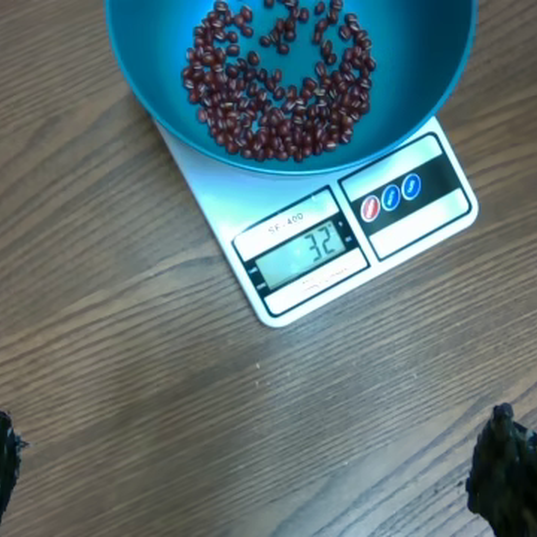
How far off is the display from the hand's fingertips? 20.5 cm
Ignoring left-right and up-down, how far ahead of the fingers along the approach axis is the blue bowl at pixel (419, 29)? 21.7 cm
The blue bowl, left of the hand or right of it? right
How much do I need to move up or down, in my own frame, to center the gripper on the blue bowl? 7.5 cm up
